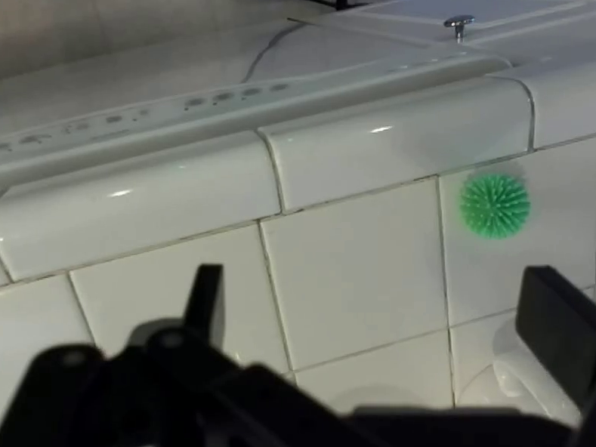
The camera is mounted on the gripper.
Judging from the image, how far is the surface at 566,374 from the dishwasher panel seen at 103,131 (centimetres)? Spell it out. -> Thirty-three centimetres
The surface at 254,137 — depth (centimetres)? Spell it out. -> Thirty-one centimetres
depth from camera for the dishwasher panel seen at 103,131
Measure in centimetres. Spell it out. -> Thirty-eight centimetres
